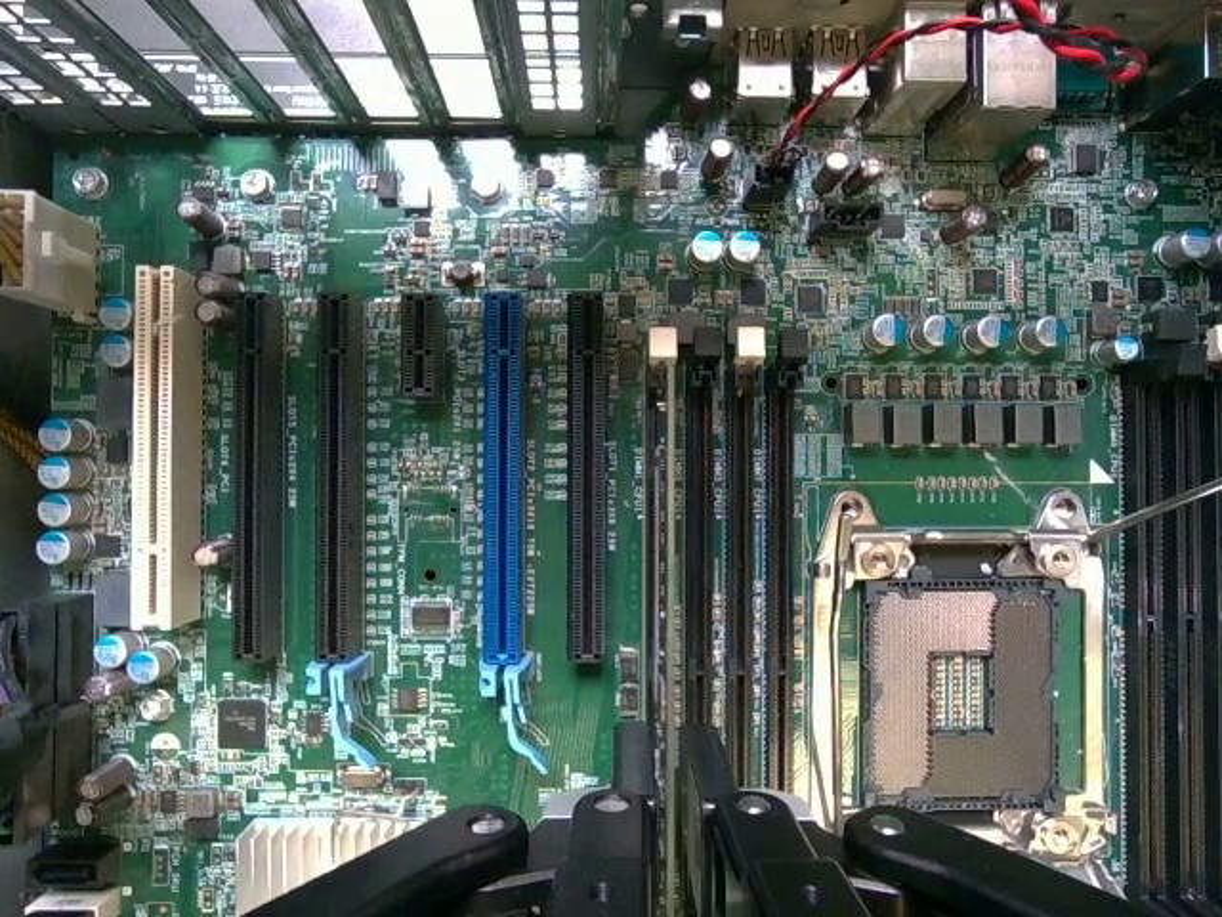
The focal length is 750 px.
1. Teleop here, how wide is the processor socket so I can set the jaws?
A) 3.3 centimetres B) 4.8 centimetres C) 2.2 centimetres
B
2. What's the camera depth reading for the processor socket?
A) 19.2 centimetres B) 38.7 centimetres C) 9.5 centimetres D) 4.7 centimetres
A
